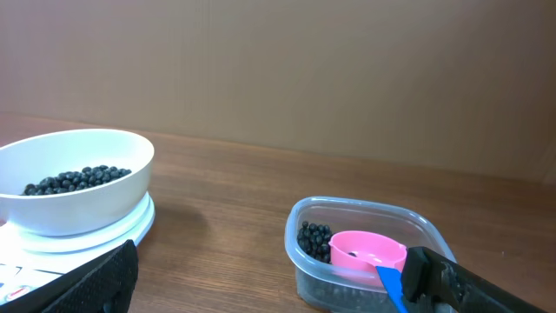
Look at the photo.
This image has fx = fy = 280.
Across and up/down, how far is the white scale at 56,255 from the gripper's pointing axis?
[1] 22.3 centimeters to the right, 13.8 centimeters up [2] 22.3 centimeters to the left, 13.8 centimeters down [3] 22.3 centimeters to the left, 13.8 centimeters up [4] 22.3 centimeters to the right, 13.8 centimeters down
[2]
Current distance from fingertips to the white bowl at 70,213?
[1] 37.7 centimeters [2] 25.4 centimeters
[2]
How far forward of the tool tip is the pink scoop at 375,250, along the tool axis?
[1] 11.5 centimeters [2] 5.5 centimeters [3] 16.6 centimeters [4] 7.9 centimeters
[3]
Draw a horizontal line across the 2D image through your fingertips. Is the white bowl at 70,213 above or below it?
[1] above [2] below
[1]
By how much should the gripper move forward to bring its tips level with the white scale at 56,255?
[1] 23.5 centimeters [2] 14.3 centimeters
[2]
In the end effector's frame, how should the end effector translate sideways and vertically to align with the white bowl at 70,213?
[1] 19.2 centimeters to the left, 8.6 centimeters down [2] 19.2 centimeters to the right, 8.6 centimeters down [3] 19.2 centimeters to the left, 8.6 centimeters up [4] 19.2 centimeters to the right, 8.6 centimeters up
[1]
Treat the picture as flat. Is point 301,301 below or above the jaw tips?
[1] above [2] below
[2]
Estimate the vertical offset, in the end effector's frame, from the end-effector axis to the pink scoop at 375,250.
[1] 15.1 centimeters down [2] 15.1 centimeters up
[1]
